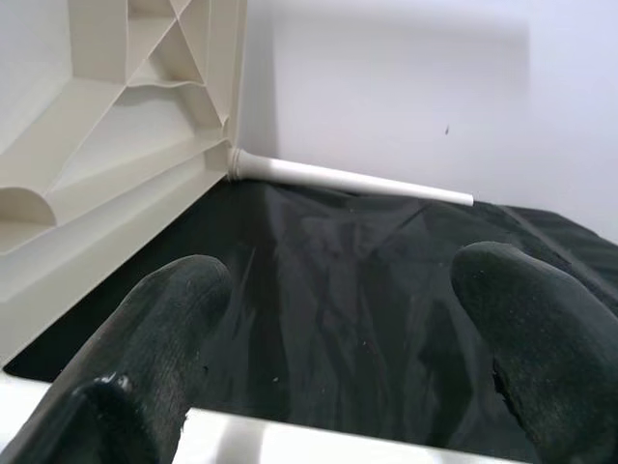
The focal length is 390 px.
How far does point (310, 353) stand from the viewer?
0.273 metres

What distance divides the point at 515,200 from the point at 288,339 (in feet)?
1.759

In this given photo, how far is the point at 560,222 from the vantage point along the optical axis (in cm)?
66.2

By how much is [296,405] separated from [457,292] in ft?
0.518

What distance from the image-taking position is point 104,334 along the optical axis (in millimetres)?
64

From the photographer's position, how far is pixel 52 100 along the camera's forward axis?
26.7 cm

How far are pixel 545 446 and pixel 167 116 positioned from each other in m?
0.428

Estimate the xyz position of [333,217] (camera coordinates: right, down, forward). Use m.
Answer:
(0.037, -0.015, 0.557)

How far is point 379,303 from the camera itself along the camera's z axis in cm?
35.6

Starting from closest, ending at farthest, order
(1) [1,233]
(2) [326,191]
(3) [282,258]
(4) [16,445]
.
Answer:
(4) [16,445] < (1) [1,233] < (3) [282,258] < (2) [326,191]

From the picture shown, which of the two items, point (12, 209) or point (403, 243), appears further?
point (403, 243)

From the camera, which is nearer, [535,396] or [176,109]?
[535,396]

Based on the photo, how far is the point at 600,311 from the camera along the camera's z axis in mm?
65

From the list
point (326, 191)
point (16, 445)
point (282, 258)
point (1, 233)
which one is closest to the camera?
point (16, 445)

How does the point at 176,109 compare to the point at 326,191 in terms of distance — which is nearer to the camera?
the point at 176,109

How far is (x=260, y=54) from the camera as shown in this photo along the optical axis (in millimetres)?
625

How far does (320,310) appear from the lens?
12.95 inches

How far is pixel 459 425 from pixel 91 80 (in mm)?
338

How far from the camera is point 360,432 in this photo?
8.41 inches

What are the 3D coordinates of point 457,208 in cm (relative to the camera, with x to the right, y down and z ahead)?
(24.8, -3.2, 64.3)

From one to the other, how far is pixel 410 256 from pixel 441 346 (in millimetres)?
174

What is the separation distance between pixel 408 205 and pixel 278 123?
255mm

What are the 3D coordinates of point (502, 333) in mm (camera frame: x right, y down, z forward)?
(40, 22, 80)
